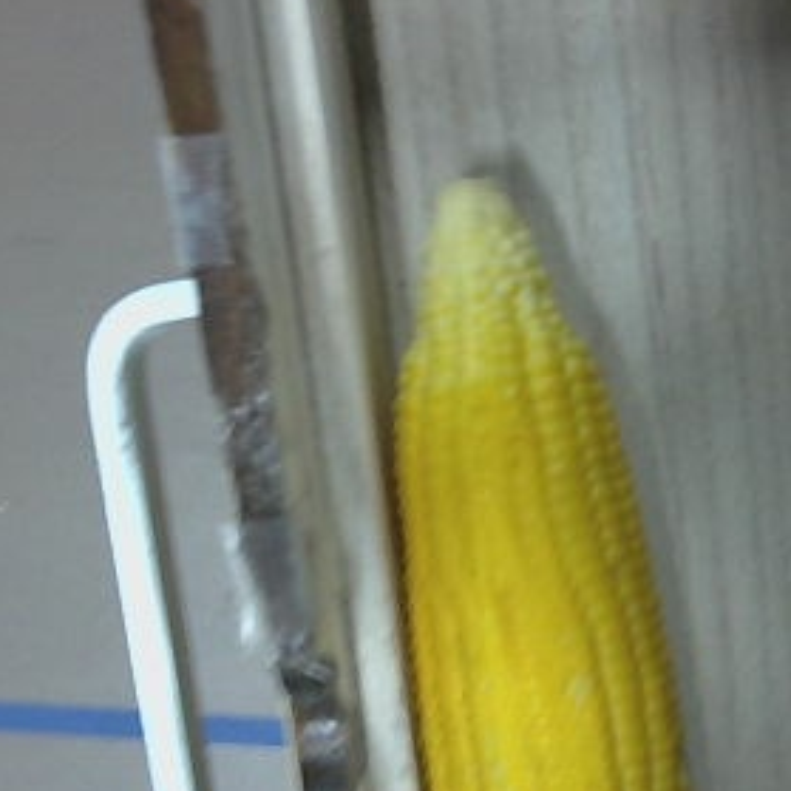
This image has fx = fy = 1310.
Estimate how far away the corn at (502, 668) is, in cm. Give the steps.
Real size ≈ 4.6 cm
Edges: (415, 681), (665, 645)
Size in pixels = sqrt((665 - 415)^2 + (681 - 645)^2) = 253 px
Distance = focal length * real size / size in pixels = 1310 * 4.6 / 253 = 23.8 cm
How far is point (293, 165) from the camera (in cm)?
22.7
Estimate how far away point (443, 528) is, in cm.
23.7
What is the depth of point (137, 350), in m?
0.25
